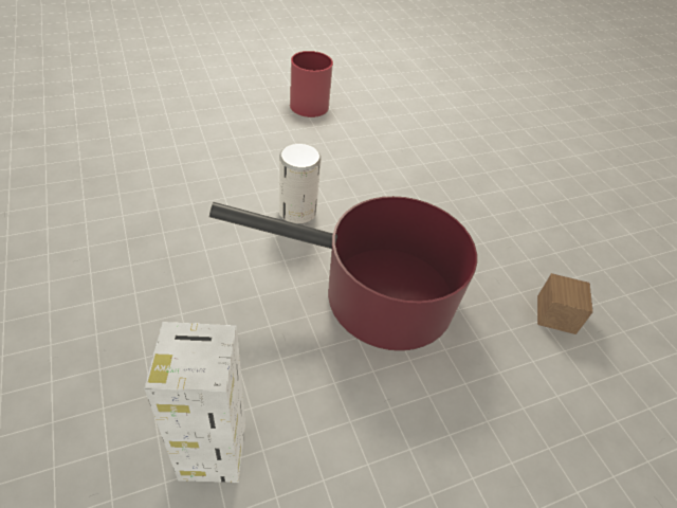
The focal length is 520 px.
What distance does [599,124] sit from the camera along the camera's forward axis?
119.9cm

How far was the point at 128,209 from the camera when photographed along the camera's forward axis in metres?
0.87

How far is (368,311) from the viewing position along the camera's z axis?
68.4cm

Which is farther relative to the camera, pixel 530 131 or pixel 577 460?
pixel 530 131

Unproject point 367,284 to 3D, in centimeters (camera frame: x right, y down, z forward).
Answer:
(4.5, 4.7, 80.6)

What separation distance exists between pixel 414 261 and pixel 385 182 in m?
0.20

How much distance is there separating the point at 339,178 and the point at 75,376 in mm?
548

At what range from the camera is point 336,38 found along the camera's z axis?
1.37 m

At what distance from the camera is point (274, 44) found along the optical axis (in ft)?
4.30

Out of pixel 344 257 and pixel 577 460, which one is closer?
pixel 577 460

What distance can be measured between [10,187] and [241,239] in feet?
1.33

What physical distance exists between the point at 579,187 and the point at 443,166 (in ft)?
0.88

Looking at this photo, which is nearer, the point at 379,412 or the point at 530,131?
the point at 379,412

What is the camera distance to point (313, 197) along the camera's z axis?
2.798 feet

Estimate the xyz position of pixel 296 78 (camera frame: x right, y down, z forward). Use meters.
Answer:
(-0.084, -0.353, 1.054)

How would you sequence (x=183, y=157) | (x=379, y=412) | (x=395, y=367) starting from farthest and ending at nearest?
1. (x=183, y=157)
2. (x=395, y=367)
3. (x=379, y=412)

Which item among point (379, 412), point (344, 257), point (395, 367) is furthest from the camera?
point (344, 257)

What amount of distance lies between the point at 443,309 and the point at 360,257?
202 mm

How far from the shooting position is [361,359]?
719mm

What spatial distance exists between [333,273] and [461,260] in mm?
194

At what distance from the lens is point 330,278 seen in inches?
29.39

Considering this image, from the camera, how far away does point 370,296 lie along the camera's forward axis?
0.66 meters

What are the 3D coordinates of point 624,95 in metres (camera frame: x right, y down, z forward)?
(0.714, -0.395, 1.303)
